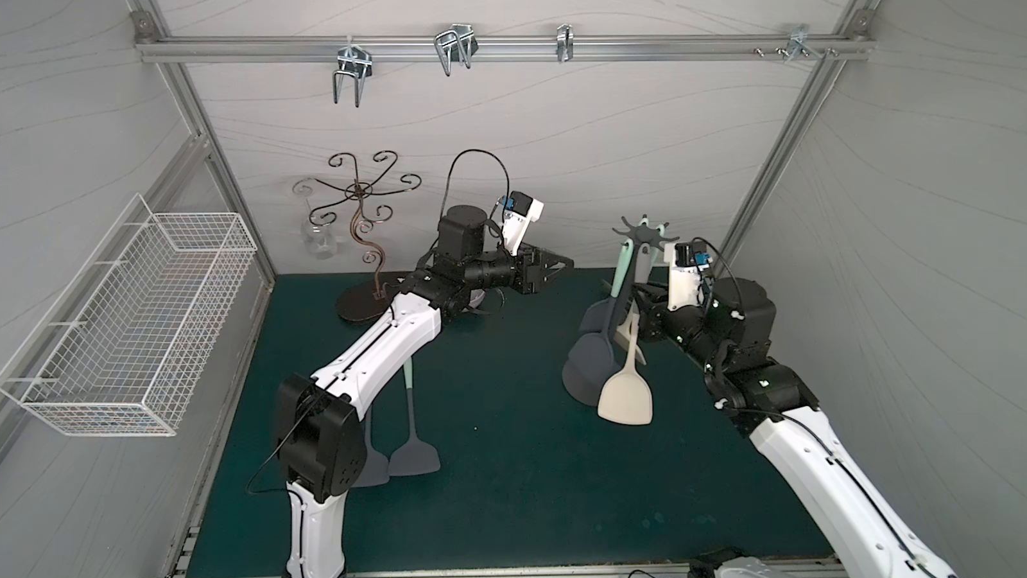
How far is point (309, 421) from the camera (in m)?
0.549
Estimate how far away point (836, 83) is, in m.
0.875
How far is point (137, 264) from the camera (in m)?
0.740
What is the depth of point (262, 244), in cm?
117.2
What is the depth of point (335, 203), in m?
0.899
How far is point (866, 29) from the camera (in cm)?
79.8
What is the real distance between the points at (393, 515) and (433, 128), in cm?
75.4
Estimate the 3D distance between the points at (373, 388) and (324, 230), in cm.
57.8
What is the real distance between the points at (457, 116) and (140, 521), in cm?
90.9
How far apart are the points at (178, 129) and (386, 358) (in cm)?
69.4
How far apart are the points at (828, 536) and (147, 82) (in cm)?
115.0
